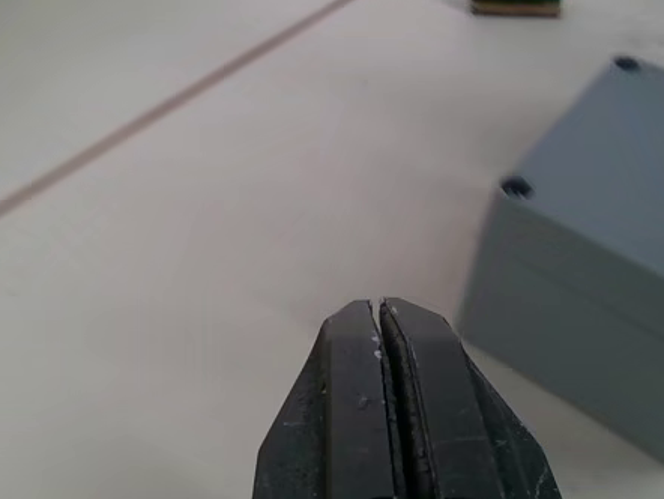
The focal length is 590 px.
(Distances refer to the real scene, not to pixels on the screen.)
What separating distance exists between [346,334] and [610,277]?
75 mm

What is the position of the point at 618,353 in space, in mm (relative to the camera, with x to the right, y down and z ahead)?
(67, 24, 138)

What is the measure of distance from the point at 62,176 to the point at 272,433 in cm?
17.9

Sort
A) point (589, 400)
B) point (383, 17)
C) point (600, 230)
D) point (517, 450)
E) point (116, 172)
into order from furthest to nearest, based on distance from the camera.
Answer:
point (383, 17)
point (116, 172)
point (589, 400)
point (600, 230)
point (517, 450)

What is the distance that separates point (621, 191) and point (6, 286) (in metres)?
0.175

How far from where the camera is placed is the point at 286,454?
65mm

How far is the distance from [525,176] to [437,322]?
6.8 cm

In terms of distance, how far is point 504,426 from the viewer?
0.221ft

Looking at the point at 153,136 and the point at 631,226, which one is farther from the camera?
the point at 153,136

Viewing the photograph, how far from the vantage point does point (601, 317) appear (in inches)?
5.31

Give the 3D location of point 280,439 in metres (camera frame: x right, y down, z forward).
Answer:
(-0.006, 0.022, 0.067)

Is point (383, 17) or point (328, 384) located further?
point (383, 17)

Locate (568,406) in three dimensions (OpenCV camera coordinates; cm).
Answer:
(6.4, 4.3, 16.0)

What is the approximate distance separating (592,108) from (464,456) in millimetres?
125

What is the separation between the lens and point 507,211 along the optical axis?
0.442ft

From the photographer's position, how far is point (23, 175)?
214mm

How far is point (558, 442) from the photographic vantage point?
0.155 metres

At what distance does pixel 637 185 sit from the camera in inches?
5.39

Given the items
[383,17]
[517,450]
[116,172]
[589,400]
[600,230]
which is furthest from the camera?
[383,17]

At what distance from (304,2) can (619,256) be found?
22.6cm

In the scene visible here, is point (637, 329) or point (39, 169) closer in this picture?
point (637, 329)

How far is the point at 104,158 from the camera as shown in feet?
0.723

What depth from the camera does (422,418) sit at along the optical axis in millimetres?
65
